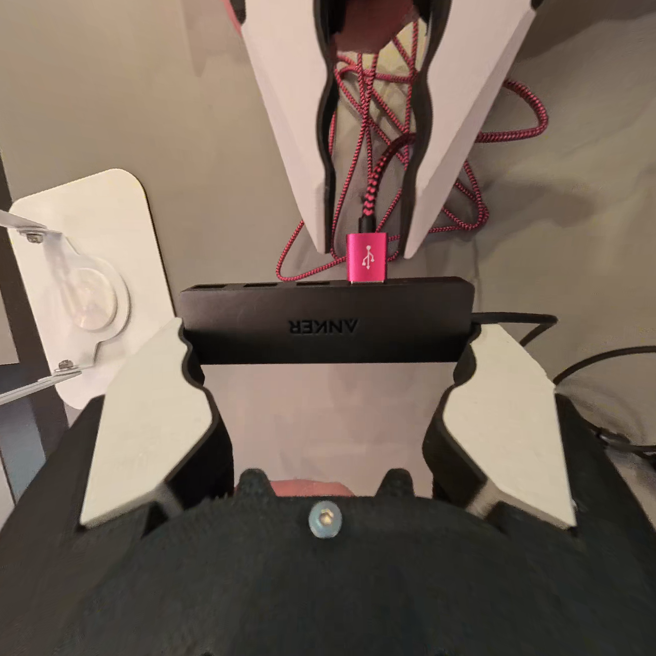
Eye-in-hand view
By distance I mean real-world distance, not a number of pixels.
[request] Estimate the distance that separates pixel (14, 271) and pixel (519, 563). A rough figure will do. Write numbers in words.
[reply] forty-six centimetres
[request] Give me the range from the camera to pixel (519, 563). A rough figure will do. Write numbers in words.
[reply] four centimetres
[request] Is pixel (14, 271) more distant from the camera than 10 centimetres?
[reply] yep
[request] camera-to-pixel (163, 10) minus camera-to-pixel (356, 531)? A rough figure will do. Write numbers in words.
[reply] eighteen centimetres
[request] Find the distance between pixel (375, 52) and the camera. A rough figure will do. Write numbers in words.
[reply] twelve centimetres
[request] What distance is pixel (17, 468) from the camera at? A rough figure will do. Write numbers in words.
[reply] thirty-four centimetres
